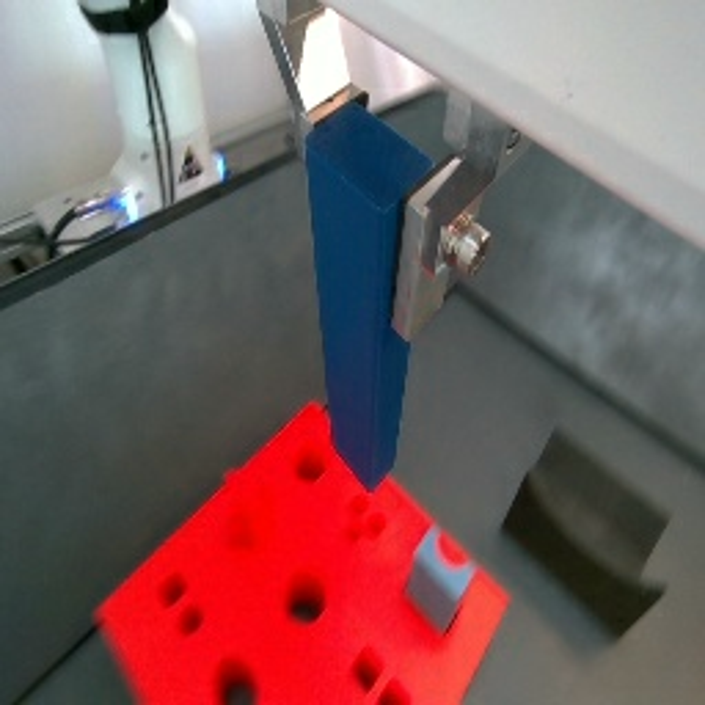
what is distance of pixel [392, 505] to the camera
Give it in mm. 393 mm.
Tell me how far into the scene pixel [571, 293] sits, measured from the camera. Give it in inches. 22.8 in.
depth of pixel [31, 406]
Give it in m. 0.345 m.
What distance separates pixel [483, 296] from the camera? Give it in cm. 63.5 cm.
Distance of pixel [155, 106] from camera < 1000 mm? Yes.
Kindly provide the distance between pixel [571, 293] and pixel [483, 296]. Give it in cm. 11.6 cm.
